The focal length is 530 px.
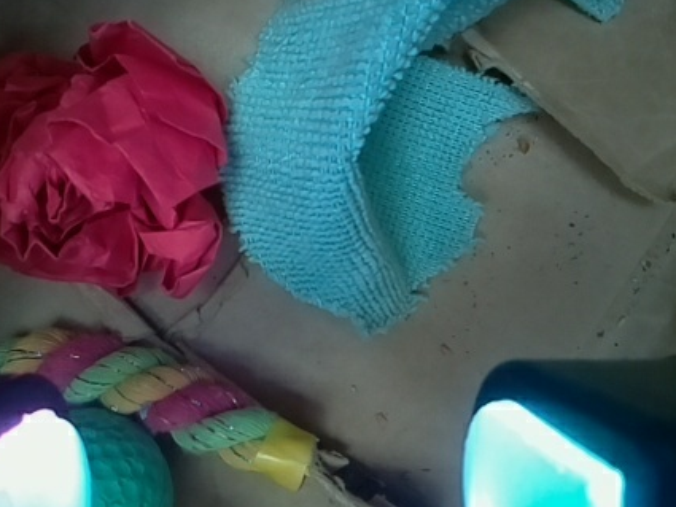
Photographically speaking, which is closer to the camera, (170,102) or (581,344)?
(170,102)

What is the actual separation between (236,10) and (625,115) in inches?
4.01

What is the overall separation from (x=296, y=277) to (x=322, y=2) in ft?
0.189

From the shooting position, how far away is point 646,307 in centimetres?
15.1

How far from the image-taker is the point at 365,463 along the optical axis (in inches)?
5.95

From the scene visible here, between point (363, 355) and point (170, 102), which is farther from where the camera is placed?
point (363, 355)

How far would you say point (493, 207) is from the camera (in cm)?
14.6

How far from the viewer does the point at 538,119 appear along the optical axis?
14.3 centimetres

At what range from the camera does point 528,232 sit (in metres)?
0.147

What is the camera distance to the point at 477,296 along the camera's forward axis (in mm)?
150

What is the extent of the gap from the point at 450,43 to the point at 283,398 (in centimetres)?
10.2

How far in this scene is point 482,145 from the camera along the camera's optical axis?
5.66 inches

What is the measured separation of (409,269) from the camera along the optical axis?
0.141m

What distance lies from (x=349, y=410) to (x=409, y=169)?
0.222 ft

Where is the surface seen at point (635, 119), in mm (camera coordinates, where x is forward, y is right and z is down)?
(138, 75, -34)

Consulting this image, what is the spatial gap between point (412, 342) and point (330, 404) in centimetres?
2.8

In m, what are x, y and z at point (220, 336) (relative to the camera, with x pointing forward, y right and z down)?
(0.141, -0.031, 0.023)

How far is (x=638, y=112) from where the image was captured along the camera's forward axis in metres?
0.138

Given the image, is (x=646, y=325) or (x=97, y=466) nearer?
(x=97, y=466)

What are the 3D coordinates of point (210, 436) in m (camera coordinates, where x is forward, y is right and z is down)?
(0.117, -0.028, 0.042)

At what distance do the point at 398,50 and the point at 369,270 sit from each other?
1.90 inches
